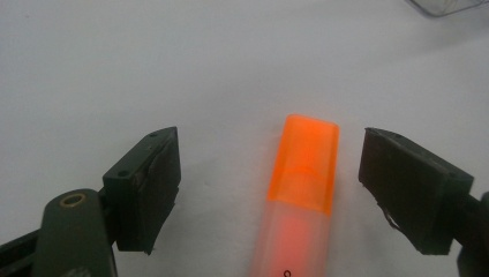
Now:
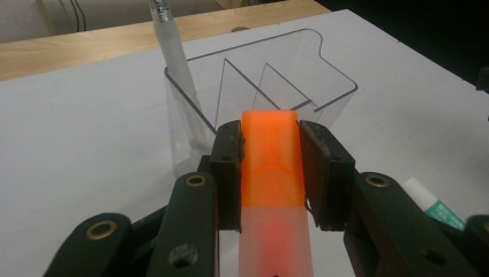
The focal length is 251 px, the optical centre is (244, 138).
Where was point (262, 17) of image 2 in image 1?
out of view
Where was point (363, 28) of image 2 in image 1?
out of view
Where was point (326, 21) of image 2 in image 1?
out of view
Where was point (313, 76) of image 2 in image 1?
out of view
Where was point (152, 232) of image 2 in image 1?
on the gripper
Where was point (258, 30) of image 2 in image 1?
out of view
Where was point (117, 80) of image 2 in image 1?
out of view
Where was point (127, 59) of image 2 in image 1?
out of view
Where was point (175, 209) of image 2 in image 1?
on the gripper
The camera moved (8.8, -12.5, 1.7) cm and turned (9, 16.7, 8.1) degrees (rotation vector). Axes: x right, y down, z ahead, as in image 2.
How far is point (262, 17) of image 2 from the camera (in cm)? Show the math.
Match in image 1: out of view, so can't triangulate
Estimated depth ≈ 47.1 cm
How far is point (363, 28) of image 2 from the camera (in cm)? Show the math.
Match in image 1: out of view, so can't triangulate
Estimated depth ≈ 47.1 cm
